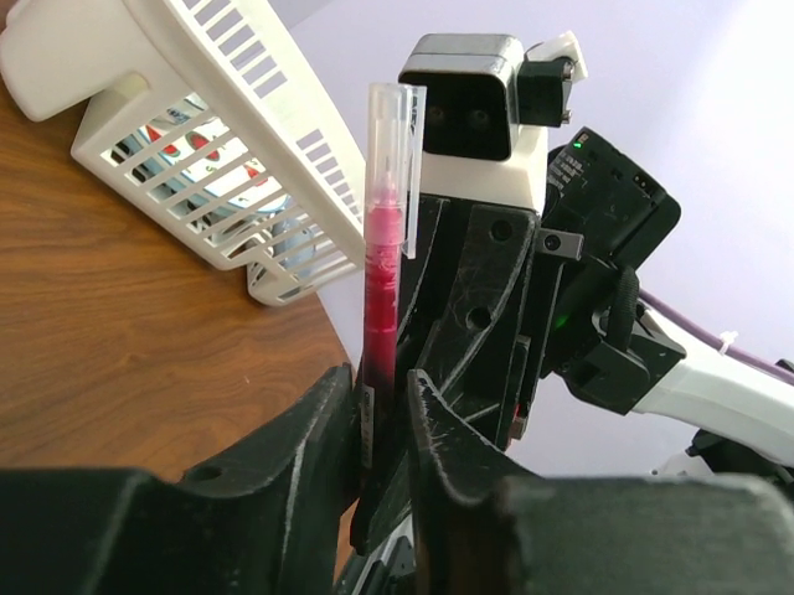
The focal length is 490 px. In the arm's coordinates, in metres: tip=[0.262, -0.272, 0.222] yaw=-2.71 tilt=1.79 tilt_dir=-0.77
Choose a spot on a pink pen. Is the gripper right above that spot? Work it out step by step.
Pink pen: pixel (395, 104)
Where the gripper would land: (378, 381)
Offset right in the picture: about -0.064 m, after correcting for the viewing angle (in raw pixels, the point is right of the landing spot)
Offset up in the picture: about 0.005 m
Picture right, in the arm's axes = (cos(yaw), sin(yaw)) = (cos(-2.71), sin(-2.71)) = (-0.908, -0.418)
Picture up, in the arm's axes = (-sin(yaw), cos(yaw)) = (0.418, -0.908)
Move = offset right * picture right + offset up * picture up = -0.064 * (-0.908, -0.418) + 0.005 * (0.418, -0.908) = (0.060, 0.022) m
New position = tip + move = (0.262, -0.272) + (0.060, 0.022) = (0.322, -0.250) m
Length of the move = sqrt(0.060^2 + 0.022^2) = 0.064 m
Lined up (within 0.02 m)? 0.064 >= 0.02, so no
